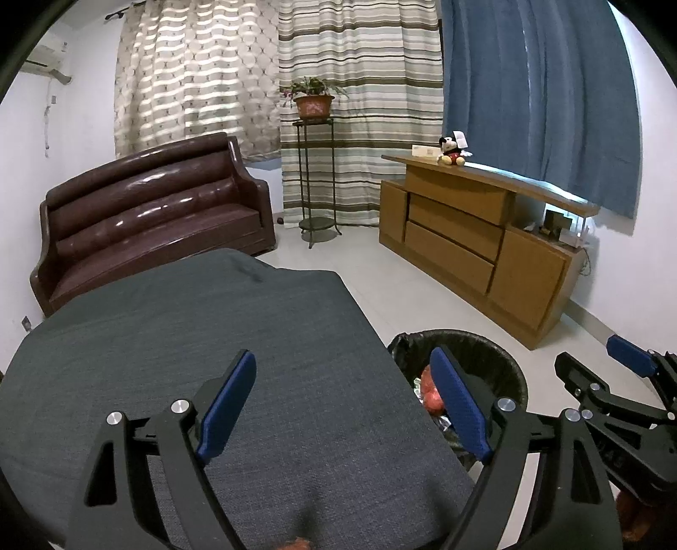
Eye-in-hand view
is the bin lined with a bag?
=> Yes, a black one.
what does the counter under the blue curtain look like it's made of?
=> It looks like brown wood.
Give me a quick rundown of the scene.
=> It's an indoor room with a dark cloth-covered surface in front, and black gripper parts with blue pads at the bottom and right edges. A shiny brown sofa, a potted plant on a tall stand and a wooden cabinet sit further back, in front of curtained areas. A lined bin with some stuff in it is on the floor beside the cloth-covered surface.
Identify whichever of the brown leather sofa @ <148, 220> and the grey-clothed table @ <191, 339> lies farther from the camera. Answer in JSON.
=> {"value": "brown leather sofa"}
